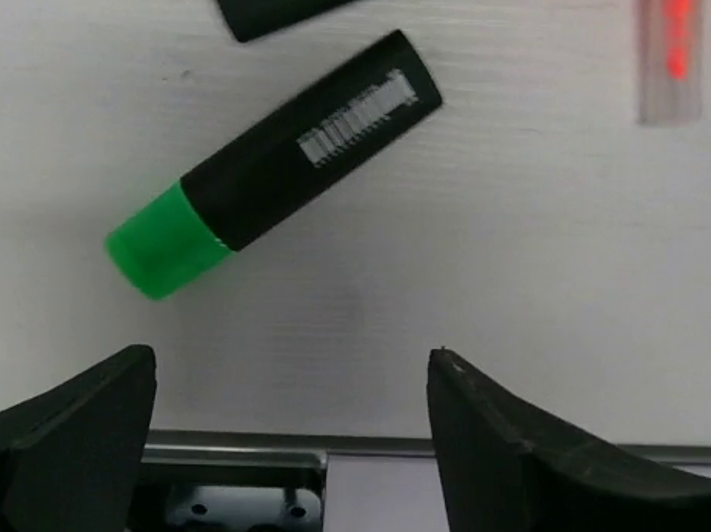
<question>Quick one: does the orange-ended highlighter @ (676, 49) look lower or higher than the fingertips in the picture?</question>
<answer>Higher</answer>
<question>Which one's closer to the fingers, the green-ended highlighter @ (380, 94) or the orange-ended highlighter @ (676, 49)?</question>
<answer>The green-ended highlighter</answer>
